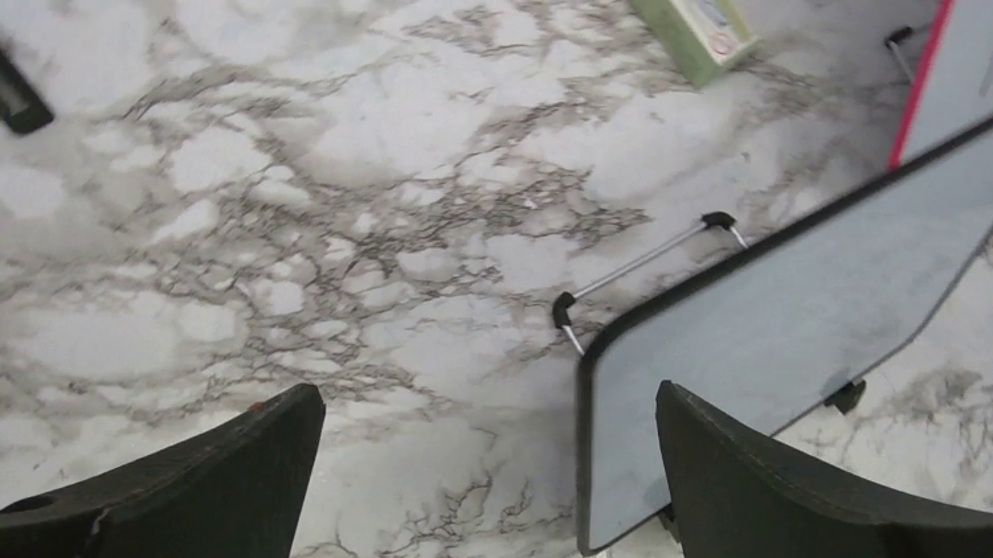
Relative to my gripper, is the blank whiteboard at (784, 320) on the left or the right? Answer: right
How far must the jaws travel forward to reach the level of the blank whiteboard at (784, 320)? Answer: approximately 0.08 m
